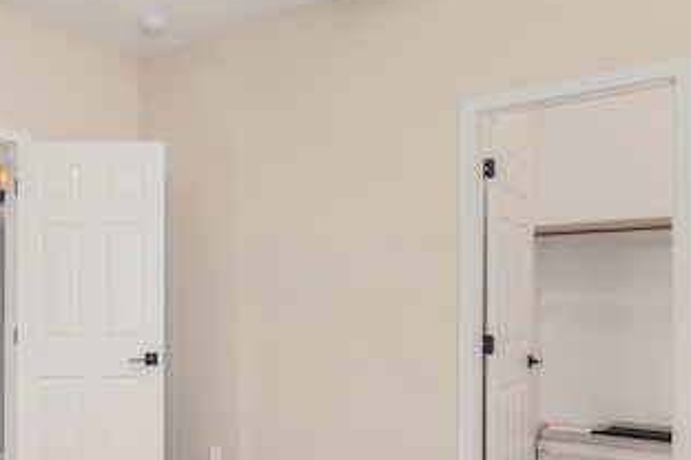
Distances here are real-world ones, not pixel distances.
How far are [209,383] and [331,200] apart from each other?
1310 millimetres

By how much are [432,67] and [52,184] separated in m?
2.06

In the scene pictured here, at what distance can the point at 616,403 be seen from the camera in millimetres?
4799

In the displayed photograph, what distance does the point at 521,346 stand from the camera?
3745 millimetres

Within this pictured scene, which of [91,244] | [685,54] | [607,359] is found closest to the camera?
[685,54]

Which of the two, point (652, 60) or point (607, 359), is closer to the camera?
point (652, 60)

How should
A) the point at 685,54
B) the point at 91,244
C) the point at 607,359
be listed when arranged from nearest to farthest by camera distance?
the point at 685,54, the point at 91,244, the point at 607,359

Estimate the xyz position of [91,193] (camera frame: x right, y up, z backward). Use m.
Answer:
(-1.40, 0.21, -3.67)

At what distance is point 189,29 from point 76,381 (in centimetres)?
211

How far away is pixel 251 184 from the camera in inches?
155

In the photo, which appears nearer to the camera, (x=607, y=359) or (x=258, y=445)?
(x=258, y=445)

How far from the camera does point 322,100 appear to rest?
375 cm

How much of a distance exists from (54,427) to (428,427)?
6.49ft

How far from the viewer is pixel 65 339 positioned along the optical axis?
11.7 ft

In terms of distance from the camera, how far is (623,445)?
4.30 m

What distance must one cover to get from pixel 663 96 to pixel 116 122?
3204 millimetres

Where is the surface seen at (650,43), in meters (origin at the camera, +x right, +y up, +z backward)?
(1.15, 0.71, -3.04)

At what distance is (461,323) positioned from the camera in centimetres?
325

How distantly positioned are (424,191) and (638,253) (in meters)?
2.10

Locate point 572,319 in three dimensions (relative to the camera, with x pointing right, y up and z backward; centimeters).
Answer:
(149, -63, -496)

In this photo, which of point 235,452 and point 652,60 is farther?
point 235,452

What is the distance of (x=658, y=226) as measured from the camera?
432 centimetres

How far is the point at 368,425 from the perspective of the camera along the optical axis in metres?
3.45
